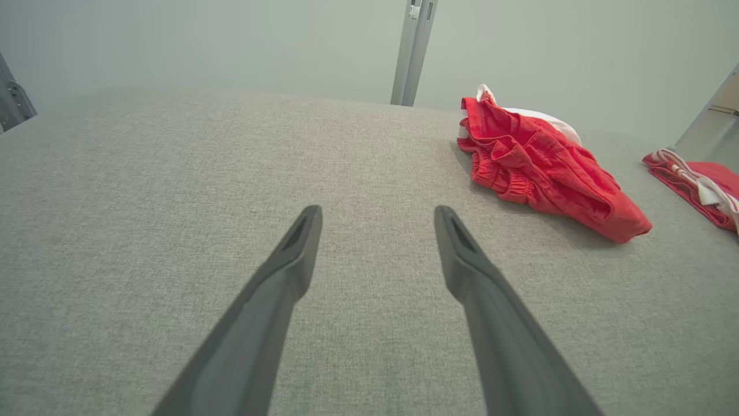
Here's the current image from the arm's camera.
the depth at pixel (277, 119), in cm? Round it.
34 centimeters
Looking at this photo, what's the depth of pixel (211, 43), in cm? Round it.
62 centimeters
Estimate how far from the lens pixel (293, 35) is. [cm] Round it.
63 centimeters
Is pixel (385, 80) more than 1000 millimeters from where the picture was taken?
No
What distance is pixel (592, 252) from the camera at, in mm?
238 millimeters
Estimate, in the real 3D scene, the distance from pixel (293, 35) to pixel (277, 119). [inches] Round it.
16 inches
